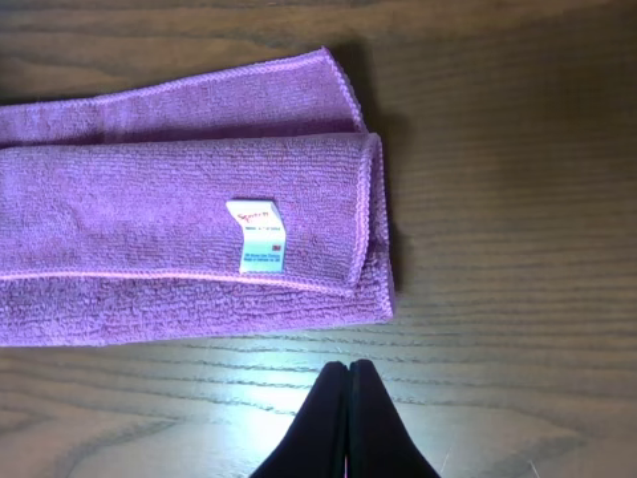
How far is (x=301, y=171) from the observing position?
0.175 metres

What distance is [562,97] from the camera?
0.175 m

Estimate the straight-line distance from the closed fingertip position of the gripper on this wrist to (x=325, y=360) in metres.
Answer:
0.116

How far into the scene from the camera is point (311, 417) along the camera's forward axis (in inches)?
2.67

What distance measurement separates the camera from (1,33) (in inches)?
9.62

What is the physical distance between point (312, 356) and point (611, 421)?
13.5 centimetres

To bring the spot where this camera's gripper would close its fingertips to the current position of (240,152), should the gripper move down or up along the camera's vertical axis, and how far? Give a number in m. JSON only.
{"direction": "up", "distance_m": 0.071}

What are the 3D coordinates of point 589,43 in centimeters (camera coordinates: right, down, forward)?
(11.4, -8.2, 17.1)

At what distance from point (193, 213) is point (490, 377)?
15.3cm

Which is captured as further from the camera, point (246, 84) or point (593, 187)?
point (246, 84)

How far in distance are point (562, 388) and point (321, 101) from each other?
0.542 feet

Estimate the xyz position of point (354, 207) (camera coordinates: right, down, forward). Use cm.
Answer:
(1.5, -1.2, 17.1)

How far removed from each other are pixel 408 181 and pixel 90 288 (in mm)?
161

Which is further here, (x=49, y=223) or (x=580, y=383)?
(x=49, y=223)

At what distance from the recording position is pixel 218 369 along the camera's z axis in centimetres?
22.2

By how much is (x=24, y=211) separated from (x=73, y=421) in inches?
4.67

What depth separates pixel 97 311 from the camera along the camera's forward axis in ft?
0.697

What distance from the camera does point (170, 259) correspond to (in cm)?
20.7

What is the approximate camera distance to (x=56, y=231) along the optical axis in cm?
21.6

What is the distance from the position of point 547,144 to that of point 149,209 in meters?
0.179

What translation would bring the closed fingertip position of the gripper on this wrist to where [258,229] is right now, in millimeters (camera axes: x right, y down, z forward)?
(-32, -39, 96)

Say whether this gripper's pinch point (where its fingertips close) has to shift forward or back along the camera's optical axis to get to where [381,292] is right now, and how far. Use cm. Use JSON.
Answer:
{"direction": "forward", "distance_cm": 8.0}

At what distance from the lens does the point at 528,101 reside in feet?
0.586

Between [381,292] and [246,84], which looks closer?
[381,292]

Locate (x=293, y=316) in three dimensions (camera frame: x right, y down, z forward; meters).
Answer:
(-0.010, 0.034, 0.189)
